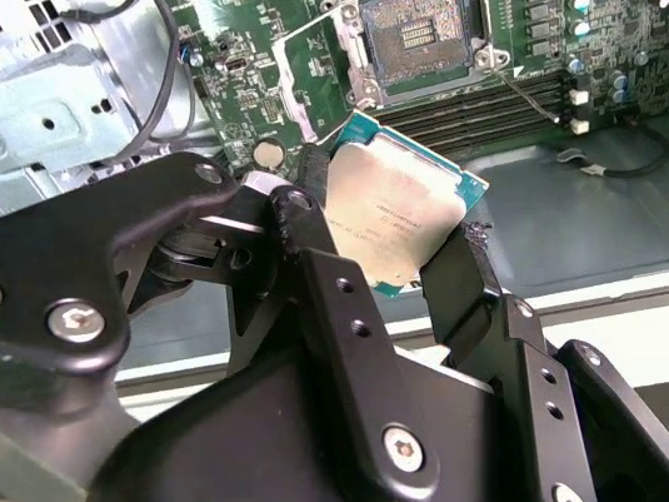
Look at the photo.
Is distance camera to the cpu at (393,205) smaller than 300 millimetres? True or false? True
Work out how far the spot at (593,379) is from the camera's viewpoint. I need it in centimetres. 10.2
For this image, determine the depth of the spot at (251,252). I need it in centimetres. 11.0
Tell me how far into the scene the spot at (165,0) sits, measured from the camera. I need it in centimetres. 28.5
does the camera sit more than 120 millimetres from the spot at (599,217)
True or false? True
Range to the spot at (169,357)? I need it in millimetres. 256
